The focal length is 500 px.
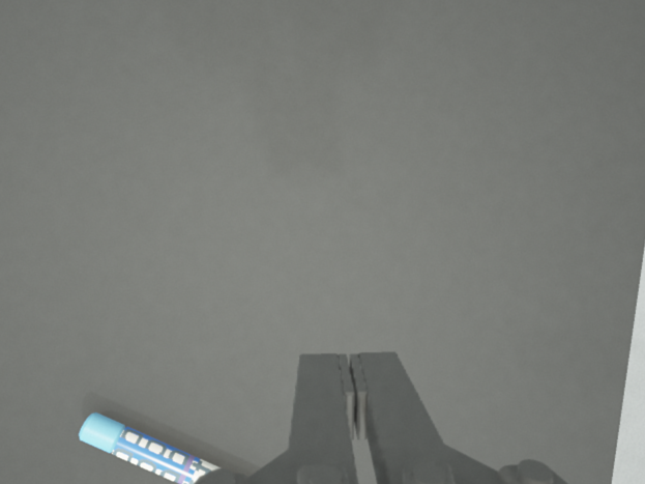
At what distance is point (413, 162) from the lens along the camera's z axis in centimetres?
16.7

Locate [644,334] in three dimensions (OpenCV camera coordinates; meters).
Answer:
(0.111, 0.032, 0.175)

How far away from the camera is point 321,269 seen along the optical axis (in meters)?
0.168

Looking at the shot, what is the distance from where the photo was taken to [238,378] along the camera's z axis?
16.9cm

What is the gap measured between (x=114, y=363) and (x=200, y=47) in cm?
10.9

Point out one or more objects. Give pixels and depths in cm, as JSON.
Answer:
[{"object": "pen", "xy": [143, 450], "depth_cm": 16.0}]

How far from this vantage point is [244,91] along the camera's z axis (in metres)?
0.163

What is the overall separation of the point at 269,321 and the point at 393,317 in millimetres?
42

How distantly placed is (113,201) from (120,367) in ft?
0.182

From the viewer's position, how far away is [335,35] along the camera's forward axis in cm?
16.3

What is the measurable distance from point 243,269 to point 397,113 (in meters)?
0.073

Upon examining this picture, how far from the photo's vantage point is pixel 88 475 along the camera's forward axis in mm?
168

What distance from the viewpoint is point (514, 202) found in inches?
6.67

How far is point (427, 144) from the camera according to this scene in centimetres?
16.7

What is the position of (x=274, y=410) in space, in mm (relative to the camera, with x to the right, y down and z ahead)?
(-16, 57, 170)
